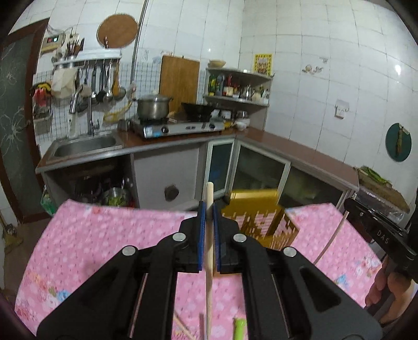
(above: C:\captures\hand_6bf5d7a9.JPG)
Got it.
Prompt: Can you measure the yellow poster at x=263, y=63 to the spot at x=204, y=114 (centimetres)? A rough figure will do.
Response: 106 cm

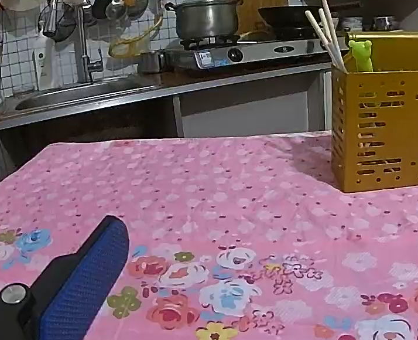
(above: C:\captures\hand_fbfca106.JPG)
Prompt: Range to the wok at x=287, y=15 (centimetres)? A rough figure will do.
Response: 139 cm

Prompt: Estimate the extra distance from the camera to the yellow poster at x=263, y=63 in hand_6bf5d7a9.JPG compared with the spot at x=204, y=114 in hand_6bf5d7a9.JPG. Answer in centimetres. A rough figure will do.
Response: 23 cm

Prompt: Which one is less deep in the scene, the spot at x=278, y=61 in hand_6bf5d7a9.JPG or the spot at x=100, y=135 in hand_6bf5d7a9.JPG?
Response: The spot at x=100, y=135 in hand_6bf5d7a9.JPG

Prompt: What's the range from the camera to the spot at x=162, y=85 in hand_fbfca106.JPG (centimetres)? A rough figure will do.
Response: 111 cm

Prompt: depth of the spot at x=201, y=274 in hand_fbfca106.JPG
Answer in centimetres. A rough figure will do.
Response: 27 cm

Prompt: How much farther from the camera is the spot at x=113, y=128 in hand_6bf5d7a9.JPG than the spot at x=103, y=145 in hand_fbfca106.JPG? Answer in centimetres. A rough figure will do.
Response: 62 cm

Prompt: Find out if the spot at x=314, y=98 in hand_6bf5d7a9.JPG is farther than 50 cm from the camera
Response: Yes

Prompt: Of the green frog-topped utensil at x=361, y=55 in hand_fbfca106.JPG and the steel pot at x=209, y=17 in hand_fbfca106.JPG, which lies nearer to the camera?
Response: The green frog-topped utensil

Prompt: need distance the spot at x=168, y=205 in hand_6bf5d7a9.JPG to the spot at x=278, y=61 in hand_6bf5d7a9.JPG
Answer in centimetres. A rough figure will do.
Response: 188 cm

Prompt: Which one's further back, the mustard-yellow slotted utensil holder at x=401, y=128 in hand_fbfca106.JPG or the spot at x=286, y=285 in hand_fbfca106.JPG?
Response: The mustard-yellow slotted utensil holder at x=401, y=128 in hand_fbfca106.JPG

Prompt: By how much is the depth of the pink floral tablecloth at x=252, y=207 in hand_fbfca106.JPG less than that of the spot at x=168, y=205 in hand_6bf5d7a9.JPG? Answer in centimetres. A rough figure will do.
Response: 94 cm

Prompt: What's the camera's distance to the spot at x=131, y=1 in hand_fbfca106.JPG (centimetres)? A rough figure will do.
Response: 138 cm

